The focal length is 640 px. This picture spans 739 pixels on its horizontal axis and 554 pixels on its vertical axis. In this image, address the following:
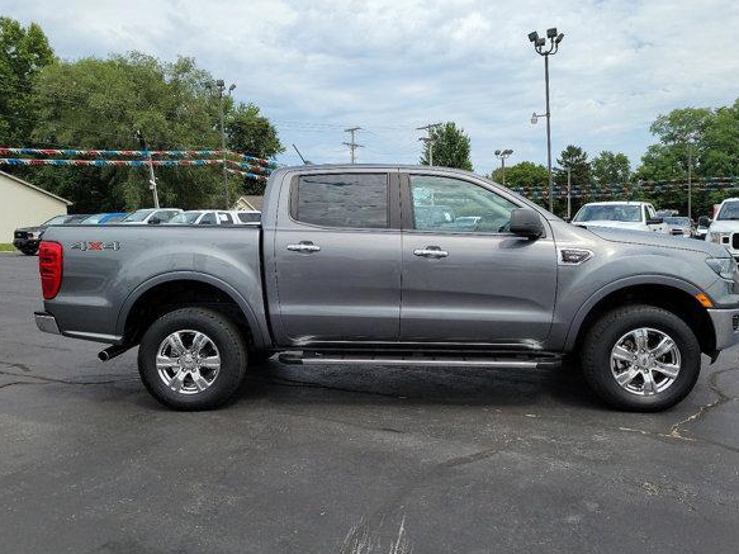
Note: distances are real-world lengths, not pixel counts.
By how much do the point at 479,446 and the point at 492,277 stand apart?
49.7 inches

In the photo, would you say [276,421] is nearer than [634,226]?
Yes

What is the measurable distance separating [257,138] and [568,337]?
251ft

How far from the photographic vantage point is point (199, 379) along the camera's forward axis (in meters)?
4.90

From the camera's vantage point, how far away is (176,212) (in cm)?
2839

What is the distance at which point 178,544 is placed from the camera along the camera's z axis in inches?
115

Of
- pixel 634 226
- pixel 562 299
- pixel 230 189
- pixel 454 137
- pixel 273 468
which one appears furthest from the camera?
pixel 454 137

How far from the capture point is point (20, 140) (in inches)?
2273

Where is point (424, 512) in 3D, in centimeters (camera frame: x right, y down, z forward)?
(27, 117, 319)

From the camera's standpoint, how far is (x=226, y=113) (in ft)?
236

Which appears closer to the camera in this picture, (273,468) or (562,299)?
(273,468)

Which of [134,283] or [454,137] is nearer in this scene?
[134,283]

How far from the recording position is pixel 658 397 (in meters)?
4.72

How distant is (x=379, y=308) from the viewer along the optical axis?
4.78 metres

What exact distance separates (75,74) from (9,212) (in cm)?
1270

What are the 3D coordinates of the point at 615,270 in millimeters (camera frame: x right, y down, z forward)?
(1795, -46, 4662)

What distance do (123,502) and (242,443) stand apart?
1000 mm

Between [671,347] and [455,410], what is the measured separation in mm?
1655

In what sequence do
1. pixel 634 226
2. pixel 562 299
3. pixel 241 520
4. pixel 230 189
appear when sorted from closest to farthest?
1. pixel 241 520
2. pixel 562 299
3. pixel 634 226
4. pixel 230 189

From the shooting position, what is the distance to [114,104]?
46748 millimetres

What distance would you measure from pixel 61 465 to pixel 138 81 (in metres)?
49.9

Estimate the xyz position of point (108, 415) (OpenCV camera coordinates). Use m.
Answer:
(-1.99, 1.05, 4.92)

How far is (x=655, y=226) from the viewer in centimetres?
1656
